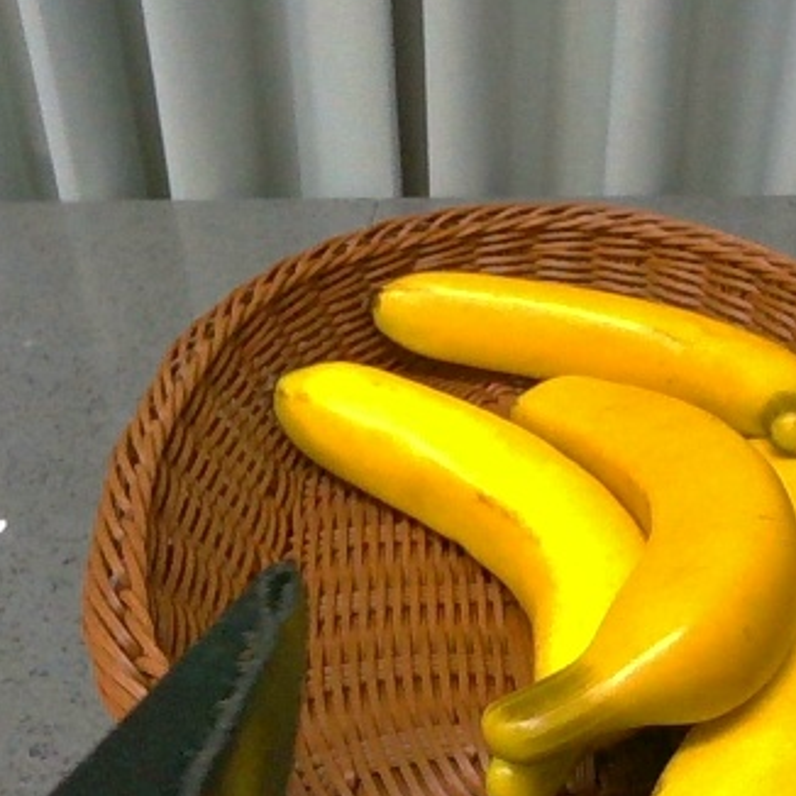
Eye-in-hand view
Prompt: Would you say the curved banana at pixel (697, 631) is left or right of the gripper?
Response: It's right for the curved banana at pixel (697, 631).

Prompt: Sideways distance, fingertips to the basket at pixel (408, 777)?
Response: Maybe 0.019 m to the left.

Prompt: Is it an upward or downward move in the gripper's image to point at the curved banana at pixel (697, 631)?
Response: The answer is down.

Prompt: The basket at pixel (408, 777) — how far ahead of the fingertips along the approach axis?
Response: 0.087 m along the approach axis.

